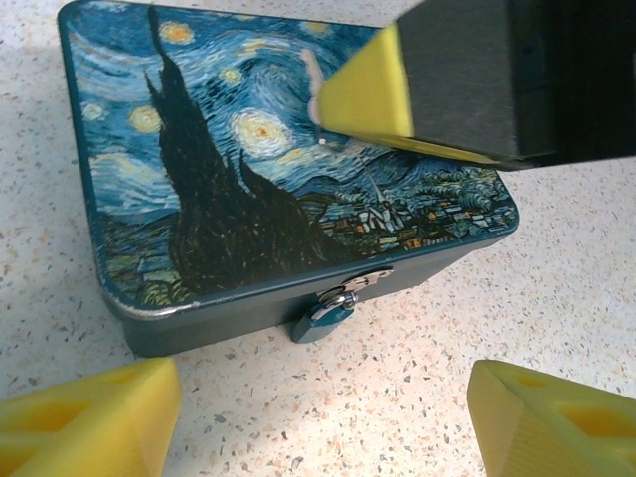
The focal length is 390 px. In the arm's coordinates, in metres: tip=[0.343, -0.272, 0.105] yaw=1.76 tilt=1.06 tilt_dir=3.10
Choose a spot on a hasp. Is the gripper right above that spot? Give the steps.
Hasp: pixel (363, 283)
Where the gripper would land: (245, 418)
Error right in the image ≈ 0.029 m
Error up in the image ≈ 0.043 m
Image right, in the arm's axes = (cos(yaw), sin(yaw)) = (cos(1.76), sin(1.76)) = (-0.188, 0.982)
Image up, in the arm's axes = (-sin(yaw), cos(yaw)) = (-0.982, -0.188)
Move = error right × image right + error up × image up = 0.029 × (-0.188, 0.982) + 0.043 × (-0.982, -0.188) = (-0.048, 0.020) m
Goal = tip + move = (0.343, -0.272) + (-0.048, 0.020) = (0.295, -0.252) m
Length of the move = √((-0.048)² + 0.020²) = 0.052 m
Lined up (within 0.02 m)? 0.052 ≥ 0.02, so no
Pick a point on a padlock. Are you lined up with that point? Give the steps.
Padlock: pixel (323, 320)
Where the gripper would land: (245, 418)
Error right in the image ≈ 0.025 m
Error up in the image ≈ 0.038 m
Image right, in the arm's axes = (cos(yaw), sin(yaw)) = (cos(1.76), sin(1.76)) = (-0.188, 0.982)
Image up, in the arm's axes = (-sin(yaw), cos(yaw)) = (-0.982, -0.188)
Move = error right × image right + error up × image up = 0.025 × (-0.188, 0.982) + 0.038 × (-0.982, -0.188) = (-0.042, 0.017) m
Goal = tip + move = (0.343, -0.272) + (-0.042, 0.017) = (0.301, -0.255) m
Length of the move = √((-0.042)² + 0.017²) = 0.045 m
Lined up (within 0.02 m)? 0.045 ≥ 0.02, so no
